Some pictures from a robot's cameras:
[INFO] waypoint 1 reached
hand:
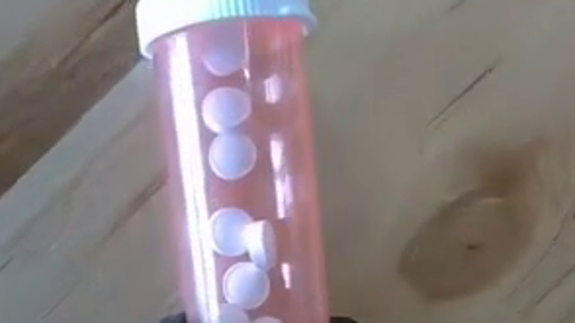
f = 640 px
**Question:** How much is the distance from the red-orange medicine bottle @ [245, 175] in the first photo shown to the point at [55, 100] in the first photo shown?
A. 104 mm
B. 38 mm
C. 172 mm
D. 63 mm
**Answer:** B

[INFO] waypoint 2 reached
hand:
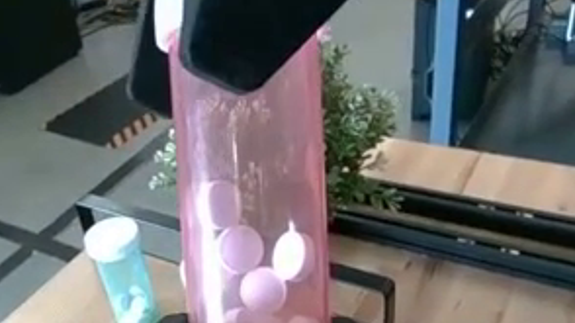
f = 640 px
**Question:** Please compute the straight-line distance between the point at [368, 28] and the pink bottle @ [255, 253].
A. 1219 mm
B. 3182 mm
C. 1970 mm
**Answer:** B

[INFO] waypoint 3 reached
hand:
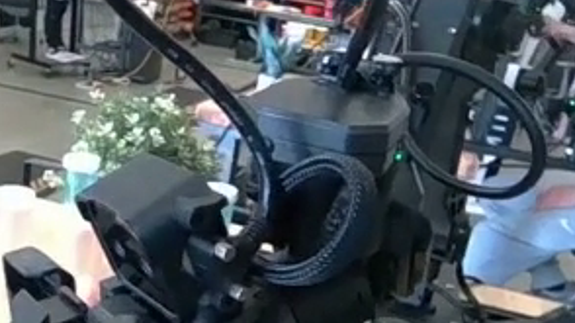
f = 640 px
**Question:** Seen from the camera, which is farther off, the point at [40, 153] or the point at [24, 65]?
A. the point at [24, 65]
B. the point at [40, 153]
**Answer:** A

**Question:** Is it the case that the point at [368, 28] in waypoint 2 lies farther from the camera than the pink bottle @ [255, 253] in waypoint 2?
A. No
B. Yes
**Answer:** B

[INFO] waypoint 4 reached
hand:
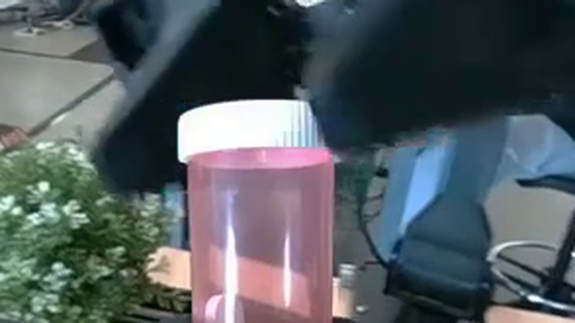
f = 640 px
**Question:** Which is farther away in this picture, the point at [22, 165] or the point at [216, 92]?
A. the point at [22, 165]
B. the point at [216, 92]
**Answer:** A

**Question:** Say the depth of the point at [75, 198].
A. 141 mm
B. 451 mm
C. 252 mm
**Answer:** B

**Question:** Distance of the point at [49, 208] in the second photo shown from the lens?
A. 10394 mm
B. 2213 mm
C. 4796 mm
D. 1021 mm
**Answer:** B

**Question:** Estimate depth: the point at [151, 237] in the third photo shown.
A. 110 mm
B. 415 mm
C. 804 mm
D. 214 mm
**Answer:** D

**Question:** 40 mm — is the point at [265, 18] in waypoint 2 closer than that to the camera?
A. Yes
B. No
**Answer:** B

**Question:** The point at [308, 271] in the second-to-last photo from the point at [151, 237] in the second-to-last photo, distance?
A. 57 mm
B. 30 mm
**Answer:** A

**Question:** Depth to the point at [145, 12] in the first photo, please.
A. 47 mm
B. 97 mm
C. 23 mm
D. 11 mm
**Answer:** B

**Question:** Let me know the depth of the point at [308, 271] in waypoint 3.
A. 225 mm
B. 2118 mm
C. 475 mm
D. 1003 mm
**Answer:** A

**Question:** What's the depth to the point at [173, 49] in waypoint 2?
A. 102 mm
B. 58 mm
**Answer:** A

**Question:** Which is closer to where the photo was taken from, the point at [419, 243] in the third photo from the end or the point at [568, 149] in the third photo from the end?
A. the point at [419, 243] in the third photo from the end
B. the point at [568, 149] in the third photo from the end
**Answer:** A

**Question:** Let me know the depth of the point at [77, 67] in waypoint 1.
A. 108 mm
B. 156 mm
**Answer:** A

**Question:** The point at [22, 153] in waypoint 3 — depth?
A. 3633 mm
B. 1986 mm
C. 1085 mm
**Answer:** A

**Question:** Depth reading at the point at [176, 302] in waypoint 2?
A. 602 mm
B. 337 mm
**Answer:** B

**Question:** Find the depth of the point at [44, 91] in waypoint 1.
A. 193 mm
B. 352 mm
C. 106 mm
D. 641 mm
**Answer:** C

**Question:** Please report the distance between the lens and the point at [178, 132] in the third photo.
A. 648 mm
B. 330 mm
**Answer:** A

